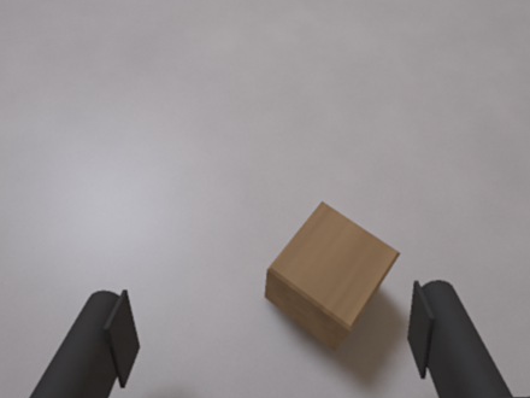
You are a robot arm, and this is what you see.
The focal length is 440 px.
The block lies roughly 0.9 inches from the fingertips.
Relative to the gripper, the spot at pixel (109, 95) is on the left.
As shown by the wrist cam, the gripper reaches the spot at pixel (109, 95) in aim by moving up.
